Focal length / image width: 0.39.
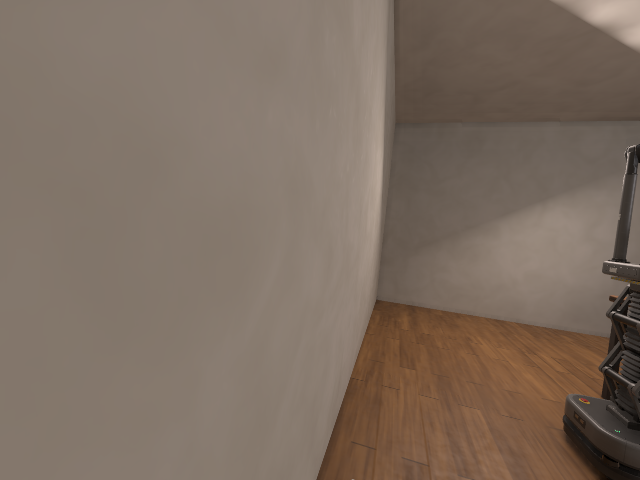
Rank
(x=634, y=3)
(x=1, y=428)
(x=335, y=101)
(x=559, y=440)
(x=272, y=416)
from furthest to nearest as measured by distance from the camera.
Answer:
(x=634, y=3) → (x=559, y=440) → (x=335, y=101) → (x=272, y=416) → (x=1, y=428)

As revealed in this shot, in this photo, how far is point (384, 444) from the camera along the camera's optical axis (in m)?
1.451

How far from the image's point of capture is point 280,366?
25.06 inches

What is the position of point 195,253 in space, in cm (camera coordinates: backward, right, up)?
(-32.6, -15.0, -1.6)

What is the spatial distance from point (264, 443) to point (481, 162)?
187.02 inches

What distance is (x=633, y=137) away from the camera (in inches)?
145.25

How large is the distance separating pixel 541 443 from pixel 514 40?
3.174m

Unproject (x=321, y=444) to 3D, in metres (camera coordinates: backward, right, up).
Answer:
(-1.238, 0.007, -0.934)

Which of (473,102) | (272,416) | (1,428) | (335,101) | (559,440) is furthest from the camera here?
(473,102)

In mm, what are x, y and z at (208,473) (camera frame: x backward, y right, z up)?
(-401, -165, -346)

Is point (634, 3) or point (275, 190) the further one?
point (634, 3)

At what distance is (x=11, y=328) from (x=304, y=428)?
949 millimetres

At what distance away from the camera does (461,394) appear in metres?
2.003

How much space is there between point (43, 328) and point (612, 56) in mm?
4178

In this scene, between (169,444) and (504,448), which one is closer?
(169,444)

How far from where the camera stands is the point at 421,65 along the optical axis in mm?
2962

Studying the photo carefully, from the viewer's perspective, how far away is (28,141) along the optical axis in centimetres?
17.2

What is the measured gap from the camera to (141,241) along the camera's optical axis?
25.5 cm

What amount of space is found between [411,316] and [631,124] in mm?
3973

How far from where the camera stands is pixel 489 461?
1.407m

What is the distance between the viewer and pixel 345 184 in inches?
44.54

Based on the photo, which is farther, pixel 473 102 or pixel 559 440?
pixel 473 102

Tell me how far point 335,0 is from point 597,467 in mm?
2371
